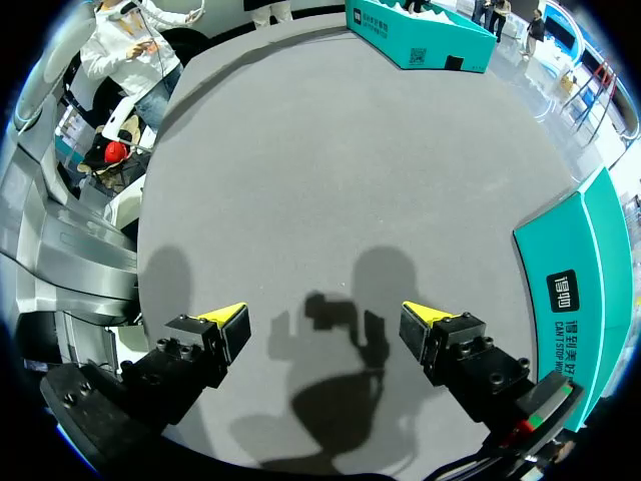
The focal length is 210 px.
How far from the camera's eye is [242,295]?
0.242 m

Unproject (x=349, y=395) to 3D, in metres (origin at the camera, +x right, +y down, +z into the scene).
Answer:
(0.028, 0.192, 0.191)

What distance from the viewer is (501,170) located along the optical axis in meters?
0.254

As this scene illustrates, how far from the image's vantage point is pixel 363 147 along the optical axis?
289mm

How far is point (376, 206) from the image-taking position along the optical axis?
10.18 inches

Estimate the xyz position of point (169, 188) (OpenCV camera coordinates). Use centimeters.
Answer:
(-29.0, -7.8, 31.2)

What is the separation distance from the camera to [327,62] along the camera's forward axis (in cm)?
37.9

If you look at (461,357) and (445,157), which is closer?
(461,357)

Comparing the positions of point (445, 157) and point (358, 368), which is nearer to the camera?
point (358, 368)

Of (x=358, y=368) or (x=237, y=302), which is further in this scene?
(x=237, y=302)

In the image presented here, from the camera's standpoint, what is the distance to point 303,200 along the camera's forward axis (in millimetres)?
272

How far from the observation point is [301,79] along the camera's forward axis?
14.25 inches

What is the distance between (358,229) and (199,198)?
24.8 cm

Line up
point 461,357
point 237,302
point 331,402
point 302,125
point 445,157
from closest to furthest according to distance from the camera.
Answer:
point 461,357, point 331,402, point 237,302, point 445,157, point 302,125

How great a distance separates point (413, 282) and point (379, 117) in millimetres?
257

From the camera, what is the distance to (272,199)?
0.277 meters

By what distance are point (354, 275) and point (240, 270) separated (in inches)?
5.55

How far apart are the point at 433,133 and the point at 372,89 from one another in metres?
0.147

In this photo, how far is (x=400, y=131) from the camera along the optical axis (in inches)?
11.50

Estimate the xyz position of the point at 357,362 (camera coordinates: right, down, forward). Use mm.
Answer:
(36, 148, 204)

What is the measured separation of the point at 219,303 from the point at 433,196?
1.029ft

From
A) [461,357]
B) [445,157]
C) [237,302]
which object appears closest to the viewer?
[461,357]

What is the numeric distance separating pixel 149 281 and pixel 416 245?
1.356 feet
